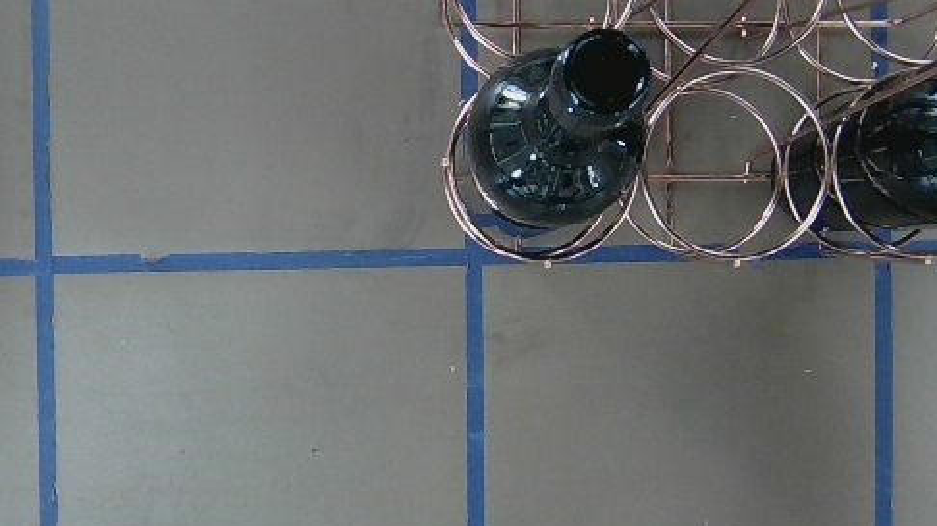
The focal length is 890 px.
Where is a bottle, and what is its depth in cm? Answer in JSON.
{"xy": [587, 79], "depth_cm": 25.8}
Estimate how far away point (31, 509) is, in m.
0.508
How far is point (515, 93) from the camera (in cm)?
33.6
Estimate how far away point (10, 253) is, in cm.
50.5
